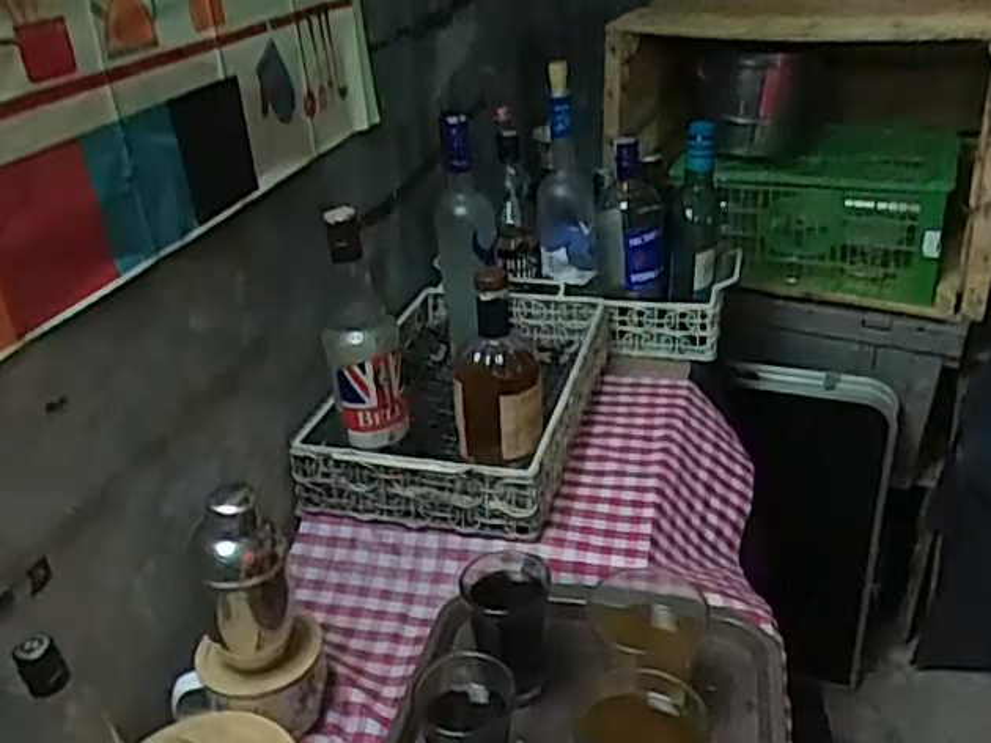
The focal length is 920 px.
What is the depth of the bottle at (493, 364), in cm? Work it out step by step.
Edges: (494, 264), (505, 466)
Real size ≈ 20.4 cm
Size in the image = √((505 − 494)² + (466 − 264)²) = 202 px
Distance from the camera = focal length × real size ÷ size in the image = 920 × 20.4 ÷ 202 = 92.9 cm
